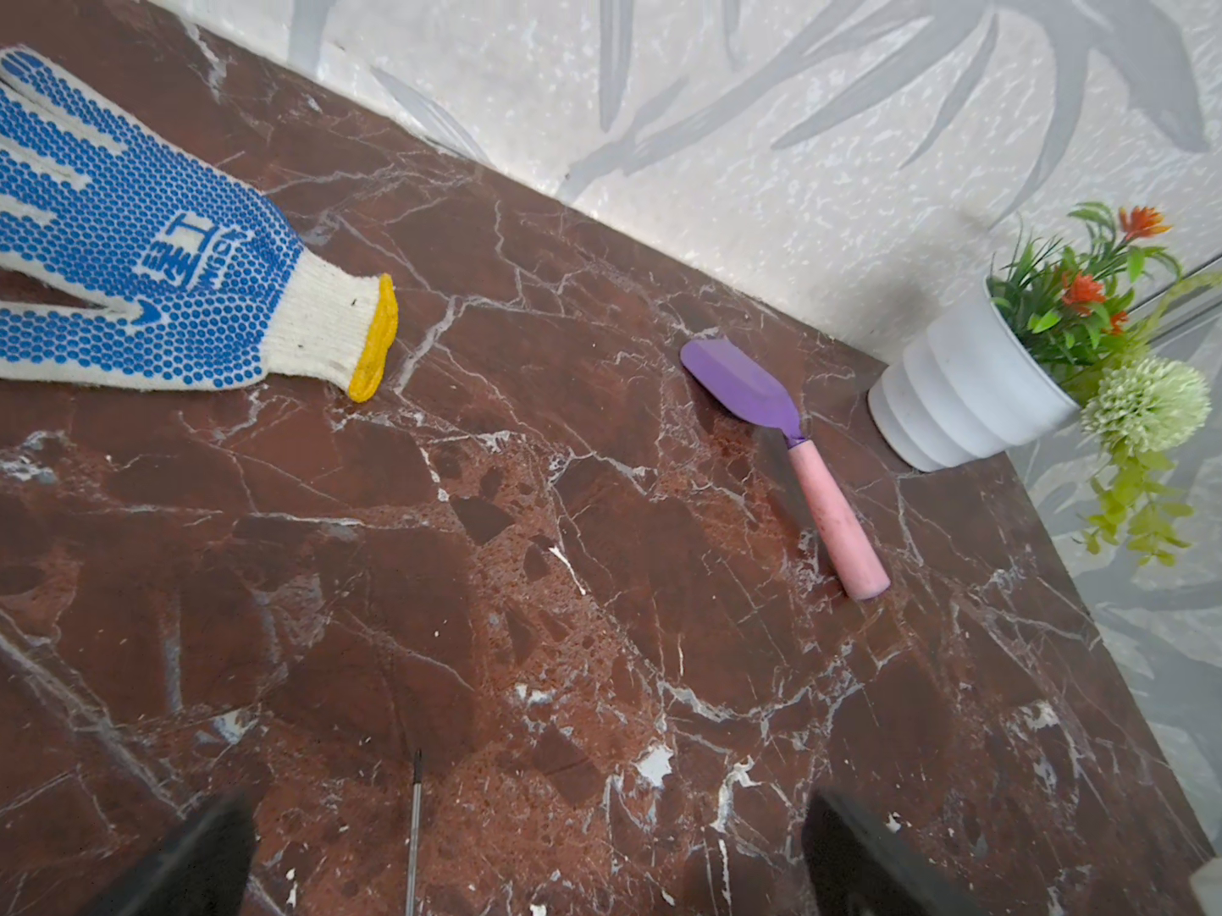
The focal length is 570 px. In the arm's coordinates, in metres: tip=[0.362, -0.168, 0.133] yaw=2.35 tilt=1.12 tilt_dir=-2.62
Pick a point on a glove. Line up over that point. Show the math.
Glove: at (30, 181)
Going straight down, the gripper lands at: (346, 873)
Offset right in the image ≈ -0.168 m
Offset up in the image ≈ 0.223 m
Image right, in the arm's axes = (cos(yaw), sin(yaw)) = (cos(2.35), sin(2.35)) = (-0.703, 0.711)
Image up, in the arm's axes = (-sin(yaw), cos(yaw)) = (-0.711, -0.703)
Move = offset right * image right + offset up * image up = -0.168 * (-0.703, 0.711) + 0.223 * (-0.711, -0.703) = (-0.040, -0.276) m
Goal = tip + move = (0.362, -0.168) + (-0.040, -0.276) = (0.322, -0.444) m
Length of the move = sqrt((-0.040)^2 + (-0.276)^2) = 0.279 m
Lined up already (within 0.02 m)? 0.279 >= 0.02, so no
